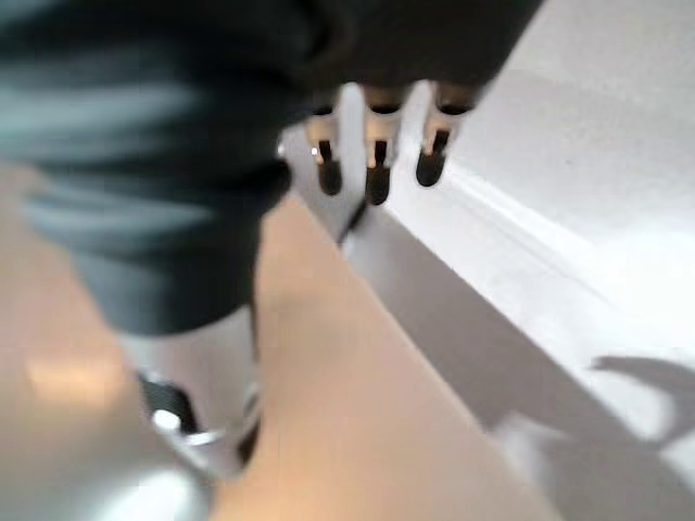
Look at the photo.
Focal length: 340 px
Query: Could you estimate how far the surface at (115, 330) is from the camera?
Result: 7.1cm.
